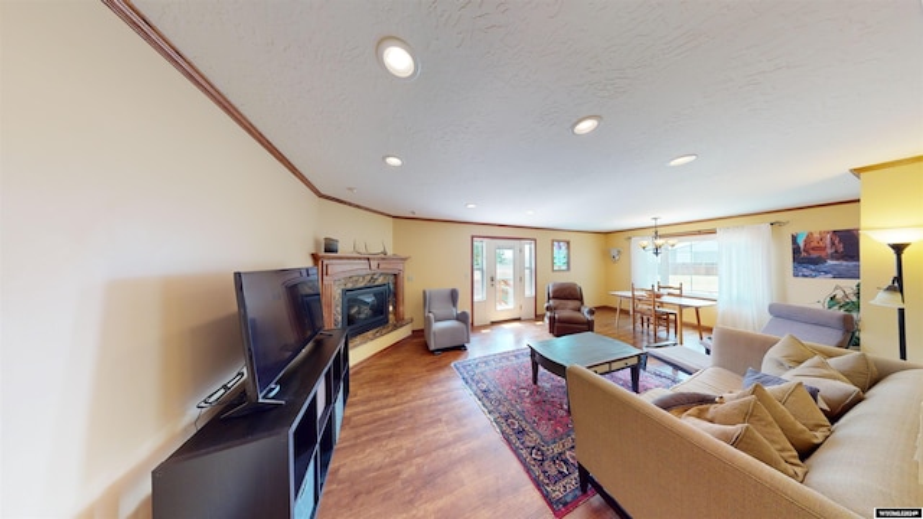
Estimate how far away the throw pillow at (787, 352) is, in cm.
157.7
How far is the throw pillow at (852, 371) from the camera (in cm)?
130.1
